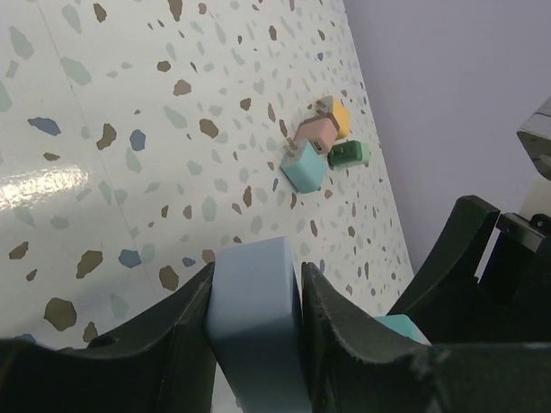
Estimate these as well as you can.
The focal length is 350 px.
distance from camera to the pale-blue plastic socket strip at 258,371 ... 11.1 cm
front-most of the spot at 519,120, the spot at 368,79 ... The spot at 519,120
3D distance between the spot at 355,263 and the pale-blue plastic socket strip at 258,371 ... 39.0 cm
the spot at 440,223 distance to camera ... 65.0 cm
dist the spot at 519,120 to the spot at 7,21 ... 62.8 cm
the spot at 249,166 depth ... 33.4 cm
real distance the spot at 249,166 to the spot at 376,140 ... 35.8 cm
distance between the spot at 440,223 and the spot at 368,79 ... 29.8 cm
